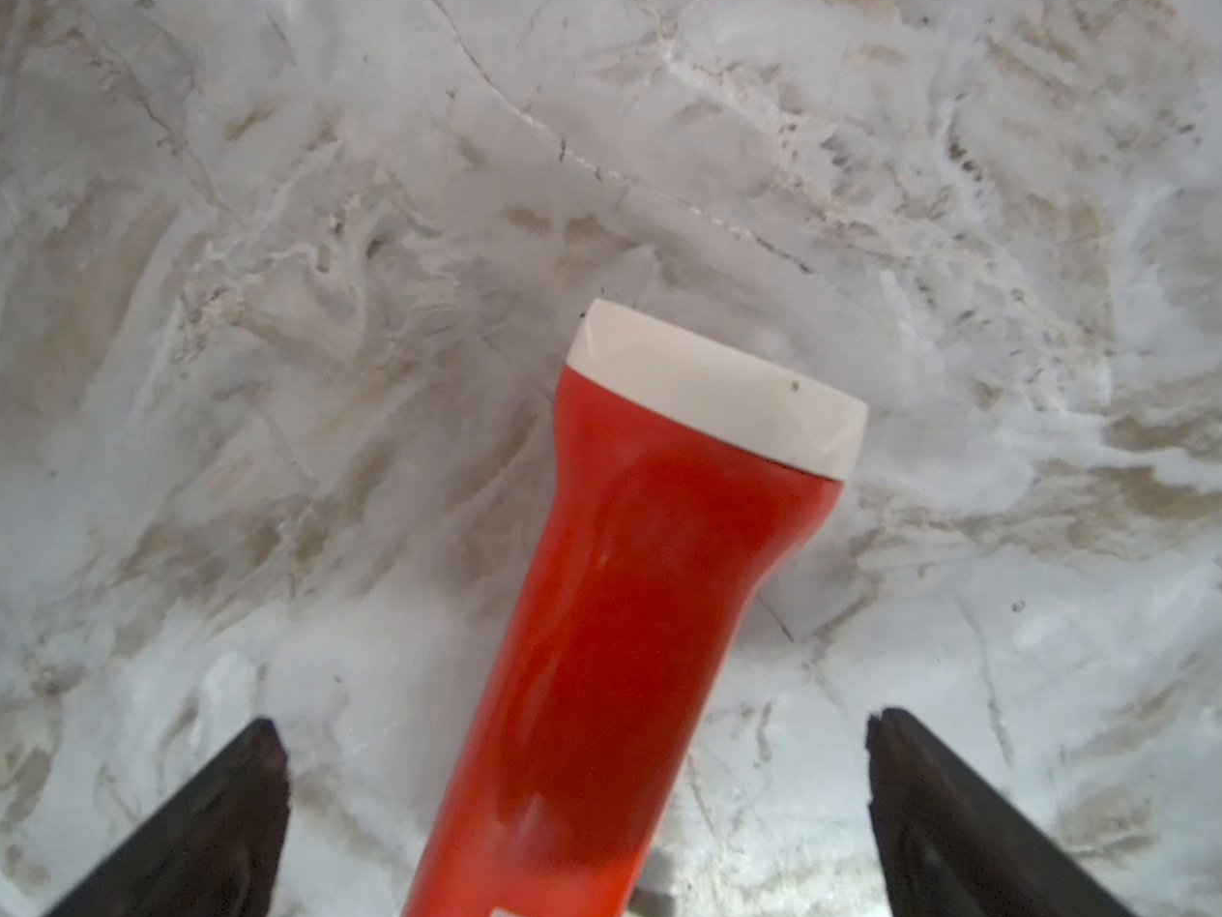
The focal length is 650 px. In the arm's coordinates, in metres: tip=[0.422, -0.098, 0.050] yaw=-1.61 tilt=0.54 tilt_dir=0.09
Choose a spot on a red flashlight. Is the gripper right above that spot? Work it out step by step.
Red flashlight: at (619, 631)
Where the gripper would land: (576, 737)
Offset right in the image ≈ 0.007 m
Offset up in the image ≈ 0.015 m
Image right, in the arm's axes = (cos(yaw), sin(yaw)) = (cos(-1.61), sin(-1.61)) = (-0.039, -0.999)
Image up, in the arm's axes = (-sin(yaw), cos(yaw)) = (0.999, -0.039)
Move = offset right * image right + offset up * image up = 0.007 * (-0.039, -0.999) + 0.015 * (0.999, -0.039) = (0.015, -0.008) m
Target = tip + move = (0.422, -0.098) + (0.015, -0.008) = (0.437, -0.106) m
Distance to move = sqrt(0.015^2 + (-0.008)^2) = 0.017 m
Lined up (within 0.02 m)? 0.017 < 0.02, so yes
